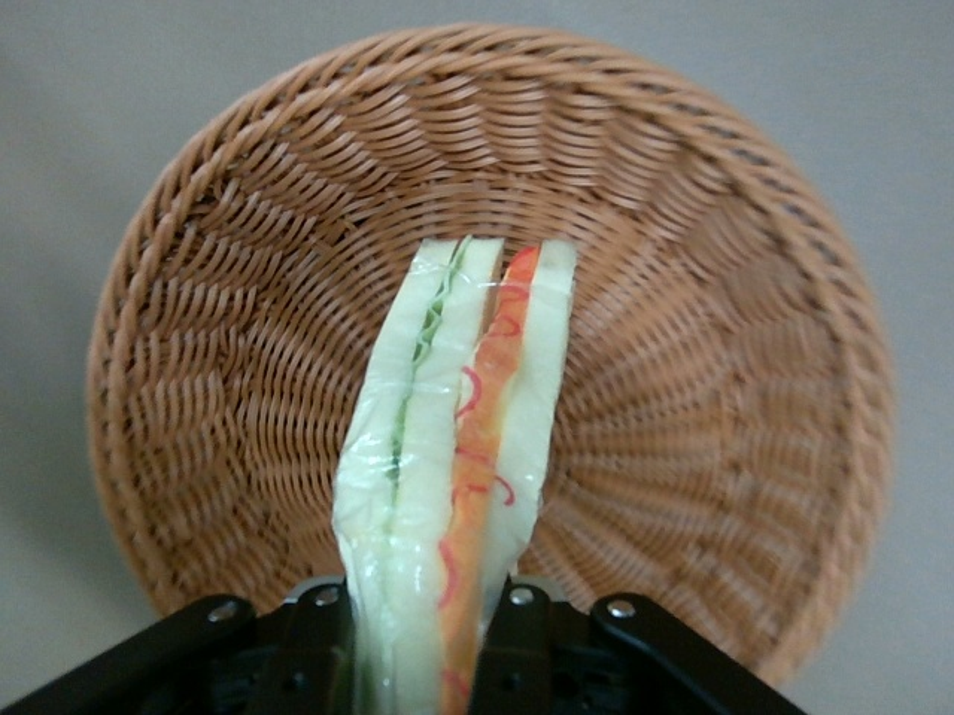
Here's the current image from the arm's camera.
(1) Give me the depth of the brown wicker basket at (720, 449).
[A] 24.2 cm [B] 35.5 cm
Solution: [A]
